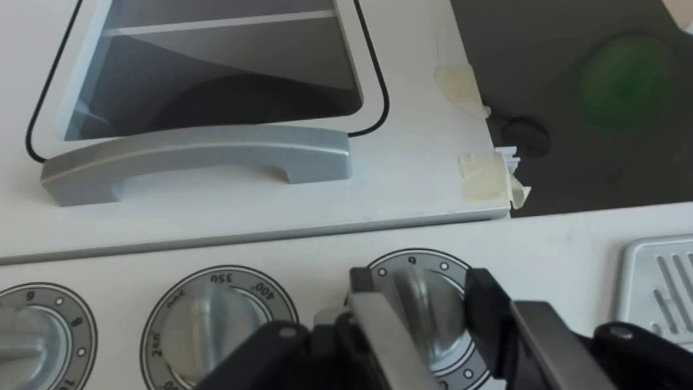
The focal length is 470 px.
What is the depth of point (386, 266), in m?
0.183
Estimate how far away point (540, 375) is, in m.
0.105
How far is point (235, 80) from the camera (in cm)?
30.0
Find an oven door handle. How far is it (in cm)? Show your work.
Position in the image: (84, 175)
Endpoints: (41, 176), (348, 145)
Size in pixels = √((348 - 41)² + (176 - 145)²) = 309 px
Real size ≈ 12.2 cm
Depth = focal length · real size / size in pixels = 470 · 12.2 / 309 = 18.6 cm
